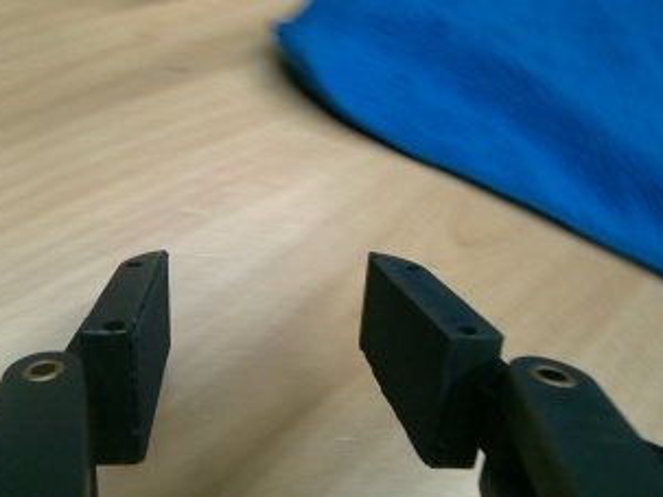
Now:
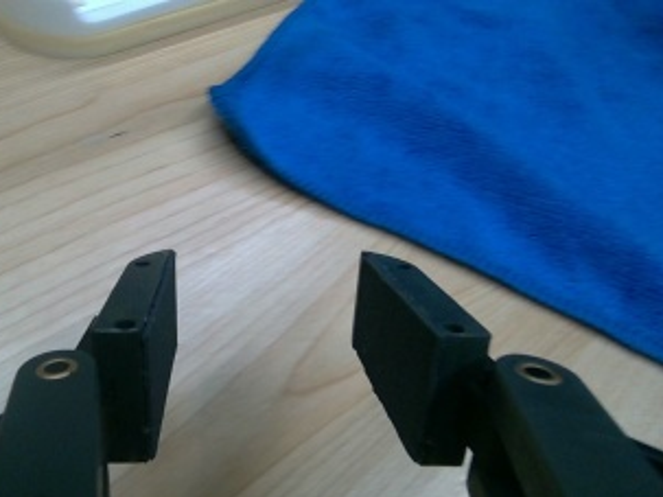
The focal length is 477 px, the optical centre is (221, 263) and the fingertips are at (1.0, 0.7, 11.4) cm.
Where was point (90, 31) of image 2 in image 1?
out of view
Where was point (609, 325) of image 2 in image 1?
out of view
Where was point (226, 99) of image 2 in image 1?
[294, 38]
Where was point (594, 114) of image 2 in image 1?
[644, 59]
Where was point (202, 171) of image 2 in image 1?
[263, 106]
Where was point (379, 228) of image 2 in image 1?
[440, 169]
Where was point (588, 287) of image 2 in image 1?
[642, 233]
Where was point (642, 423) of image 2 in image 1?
out of view
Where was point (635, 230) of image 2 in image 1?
out of view
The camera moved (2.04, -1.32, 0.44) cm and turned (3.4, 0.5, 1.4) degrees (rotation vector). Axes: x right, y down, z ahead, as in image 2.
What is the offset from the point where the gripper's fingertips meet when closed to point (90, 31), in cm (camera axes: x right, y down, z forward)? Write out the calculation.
Same point in image 1: out of view, so can't triangulate
Depth: about 18.6 cm
Right of the camera = (x - centre x) * depth / focal length = (90 - 221) * 18.6 / 477 = -5.1 cm
Down from the camera = (y - centre y) * depth / focal length = (31 - 263) * 18.6 / 477 = -9.0 cm
Offset = (right, down, depth) - fingertips = (-5.1, -9.0, 18.6) - (1.0, 0.7, 11.4) = (-6.1, -9.7, 7.2) cm
Between the fingers? no
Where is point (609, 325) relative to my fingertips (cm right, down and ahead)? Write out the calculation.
Same point in image 1: out of view, so can't triangulate
Depth: about 15.6 cm
Right of the camera = (x - centre x) * depth / focal length = (609 - 221) * 15.6 / 477 = 12.7 cm
Down from the camera = (y - centre y) * depth / focal length = (325 - 263) * 15.6 / 477 = 2.0 cm
Offset = (right, down, depth) - fingertips = (12.7, 2.0, 15.6) - (1.0, 0.7, 11.4) = (11.7, 1.3, 4.2) cm
Between the fingers? no
